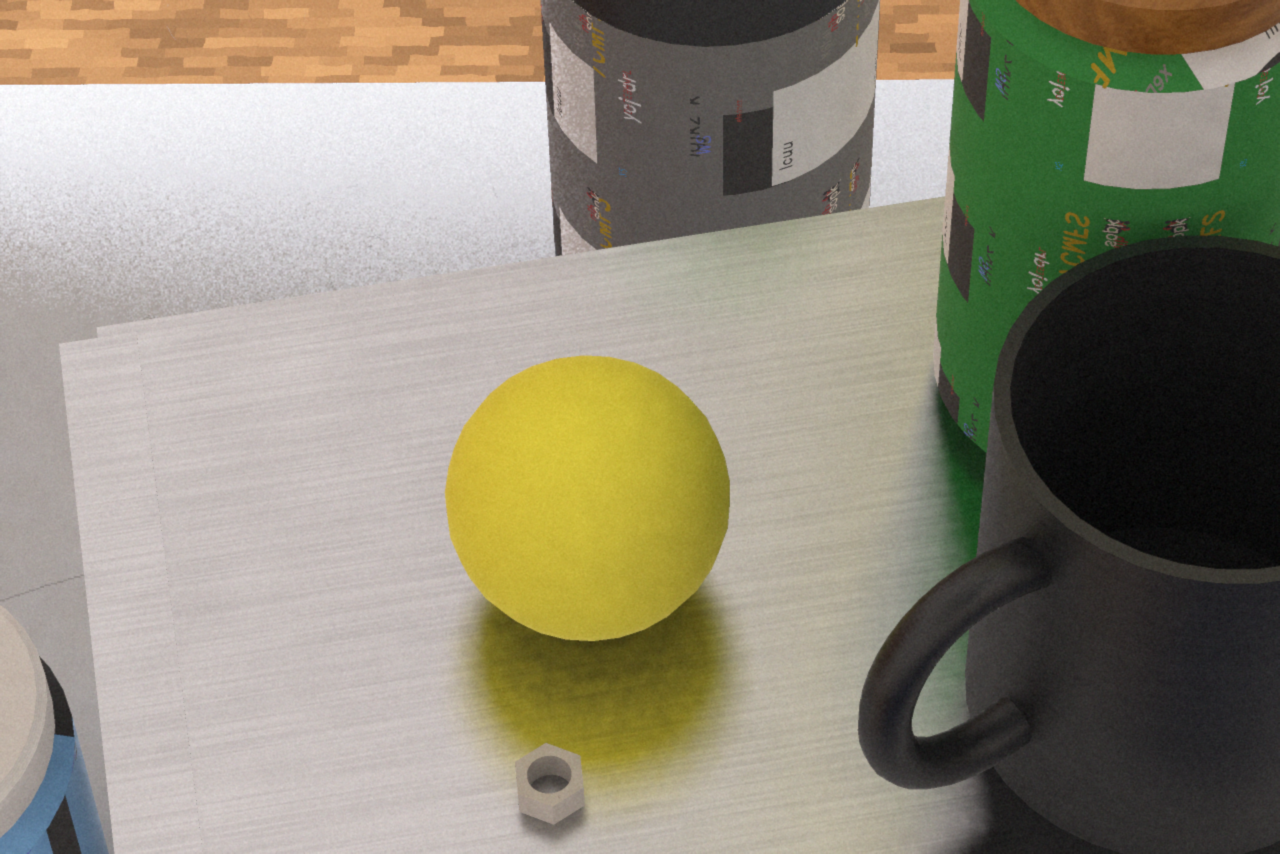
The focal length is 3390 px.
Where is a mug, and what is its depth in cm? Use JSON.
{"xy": [1090, 621], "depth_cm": 60.3}
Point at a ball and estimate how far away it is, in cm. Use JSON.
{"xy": [587, 497], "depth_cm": 64.6}
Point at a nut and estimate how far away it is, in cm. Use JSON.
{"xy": [549, 765], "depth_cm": 66.4}
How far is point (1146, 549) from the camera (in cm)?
69.4
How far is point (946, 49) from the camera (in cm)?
198.8
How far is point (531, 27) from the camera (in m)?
2.006
